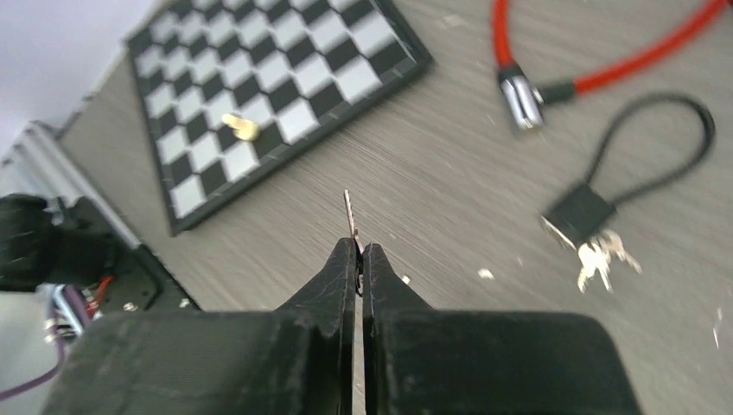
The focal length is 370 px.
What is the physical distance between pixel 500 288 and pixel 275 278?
20.2cm

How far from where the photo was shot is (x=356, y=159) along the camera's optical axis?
14.04 inches

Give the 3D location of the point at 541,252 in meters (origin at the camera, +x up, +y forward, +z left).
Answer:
(-0.033, 0.281, -0.130)

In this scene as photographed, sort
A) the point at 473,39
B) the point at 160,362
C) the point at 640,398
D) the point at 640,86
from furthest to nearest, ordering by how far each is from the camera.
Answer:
1. the point at 473,39
2. the point at 640,86
3. the point at 640,398
4. the point at 160,362

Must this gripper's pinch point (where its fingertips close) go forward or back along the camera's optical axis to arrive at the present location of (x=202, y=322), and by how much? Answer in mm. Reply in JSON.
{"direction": "back", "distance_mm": 116}

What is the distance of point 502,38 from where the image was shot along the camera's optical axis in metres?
0.323

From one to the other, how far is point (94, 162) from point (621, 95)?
0.604m

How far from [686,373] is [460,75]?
27.6cm

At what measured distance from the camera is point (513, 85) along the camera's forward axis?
0.297m

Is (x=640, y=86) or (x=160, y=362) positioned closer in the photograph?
(x=160, y=362)

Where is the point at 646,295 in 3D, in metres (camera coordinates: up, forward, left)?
(-0.059, 0.251, -0.189)

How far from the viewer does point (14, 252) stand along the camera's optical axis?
32.2cm

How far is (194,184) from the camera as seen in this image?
395 mm

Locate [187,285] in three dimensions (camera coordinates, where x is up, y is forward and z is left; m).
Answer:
(-0.081, 0.389, 0.190)

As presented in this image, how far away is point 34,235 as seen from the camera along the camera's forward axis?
1.101 feet

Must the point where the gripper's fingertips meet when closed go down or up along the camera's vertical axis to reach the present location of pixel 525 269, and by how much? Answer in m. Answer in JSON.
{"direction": "down", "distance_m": 0.029}

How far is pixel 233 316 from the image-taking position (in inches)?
1.35

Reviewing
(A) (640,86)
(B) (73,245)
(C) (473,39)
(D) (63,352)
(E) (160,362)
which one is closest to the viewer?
(E) (160,362)

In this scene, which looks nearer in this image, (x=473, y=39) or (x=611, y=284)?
(x=611, y=284)

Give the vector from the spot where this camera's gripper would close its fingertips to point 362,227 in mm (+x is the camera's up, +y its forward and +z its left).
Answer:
(0, 187, 2)

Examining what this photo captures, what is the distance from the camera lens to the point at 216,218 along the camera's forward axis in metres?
0.397

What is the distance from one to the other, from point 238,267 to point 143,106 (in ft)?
0.823

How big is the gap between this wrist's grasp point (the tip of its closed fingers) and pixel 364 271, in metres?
0.037

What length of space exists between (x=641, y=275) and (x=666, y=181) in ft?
0.229

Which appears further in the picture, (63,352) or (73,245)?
(63,352)

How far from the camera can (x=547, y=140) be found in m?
0.299

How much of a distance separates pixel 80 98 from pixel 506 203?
68.0 centimetres
